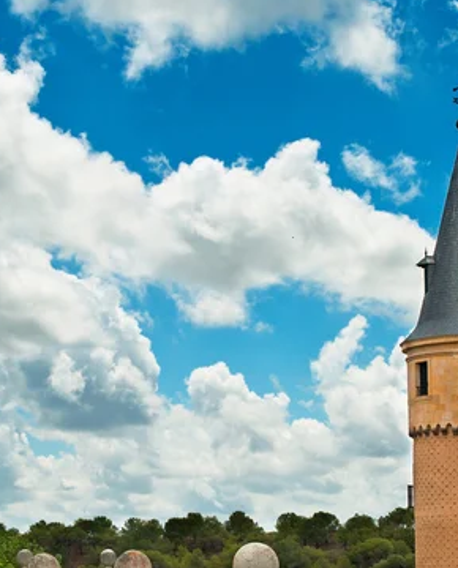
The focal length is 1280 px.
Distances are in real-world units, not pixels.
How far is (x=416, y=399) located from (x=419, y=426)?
1.03 metres

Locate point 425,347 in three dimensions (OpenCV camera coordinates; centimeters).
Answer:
(743, 243, 4855)

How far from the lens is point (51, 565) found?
62.2 ft

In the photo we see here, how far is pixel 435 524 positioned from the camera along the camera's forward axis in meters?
46.7

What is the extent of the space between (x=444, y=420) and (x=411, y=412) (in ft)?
5.43

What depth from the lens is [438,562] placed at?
152 ft

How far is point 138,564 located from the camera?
16382 millimetres

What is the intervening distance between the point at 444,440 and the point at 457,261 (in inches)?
276

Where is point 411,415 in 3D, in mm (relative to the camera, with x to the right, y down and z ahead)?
(6915, 5008, 48575)

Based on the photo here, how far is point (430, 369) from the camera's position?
48.2m

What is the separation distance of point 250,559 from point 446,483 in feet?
112

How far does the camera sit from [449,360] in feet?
157

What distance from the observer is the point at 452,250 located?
49640mm

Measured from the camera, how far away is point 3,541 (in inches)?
1288

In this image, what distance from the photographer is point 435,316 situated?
49.1m

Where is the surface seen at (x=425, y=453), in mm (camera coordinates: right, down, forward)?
(7349, 6354, 47863)
